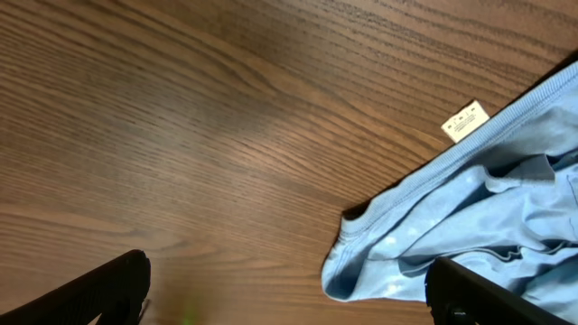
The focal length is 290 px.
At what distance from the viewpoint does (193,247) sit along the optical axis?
248mm

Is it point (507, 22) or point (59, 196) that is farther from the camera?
point (59, 196)

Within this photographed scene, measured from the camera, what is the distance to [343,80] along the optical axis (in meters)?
0.176

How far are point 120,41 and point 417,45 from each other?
0.535ft

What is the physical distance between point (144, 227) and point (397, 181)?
20.1 centimetres

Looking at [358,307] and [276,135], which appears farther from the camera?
[358,307]

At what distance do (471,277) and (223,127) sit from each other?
15.2 centimetres

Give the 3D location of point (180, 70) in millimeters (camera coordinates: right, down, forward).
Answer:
(-61, -52, 163)

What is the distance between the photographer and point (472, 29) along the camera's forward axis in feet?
0.545

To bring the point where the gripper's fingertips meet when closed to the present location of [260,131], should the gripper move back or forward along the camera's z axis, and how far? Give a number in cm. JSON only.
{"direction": "forward", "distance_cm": 9.5}

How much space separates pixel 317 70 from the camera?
0.171 metres

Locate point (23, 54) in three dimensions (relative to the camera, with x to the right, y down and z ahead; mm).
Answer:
(-138, -56, 151)

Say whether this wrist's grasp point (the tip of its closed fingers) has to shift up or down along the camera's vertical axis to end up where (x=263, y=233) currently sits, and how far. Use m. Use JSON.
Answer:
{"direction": "down", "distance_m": 0.025}

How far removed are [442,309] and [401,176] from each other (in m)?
0.149

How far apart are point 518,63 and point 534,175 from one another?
0.077 m

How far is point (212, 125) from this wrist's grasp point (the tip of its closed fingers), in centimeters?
11.7

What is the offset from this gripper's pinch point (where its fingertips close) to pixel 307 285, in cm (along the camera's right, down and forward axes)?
(1.9, 9.1, 20.2)

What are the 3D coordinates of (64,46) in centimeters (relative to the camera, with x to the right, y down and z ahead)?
(-11.7, -6.1, 15.0)

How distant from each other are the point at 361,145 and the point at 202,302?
8.94 inches

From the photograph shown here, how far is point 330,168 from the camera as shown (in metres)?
0.213

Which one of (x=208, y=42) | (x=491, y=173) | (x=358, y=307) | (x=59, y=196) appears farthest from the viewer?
(x=358, y=307)

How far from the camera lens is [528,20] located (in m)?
0.167

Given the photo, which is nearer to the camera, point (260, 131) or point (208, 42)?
point (208, 42)

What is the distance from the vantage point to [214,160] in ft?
0.656

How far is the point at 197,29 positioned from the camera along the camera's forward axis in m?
0.152

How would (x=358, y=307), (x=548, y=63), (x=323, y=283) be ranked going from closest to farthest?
(x=548, y=63)
(x=323, y=283)
(x=358, y=307)

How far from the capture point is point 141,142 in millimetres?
186
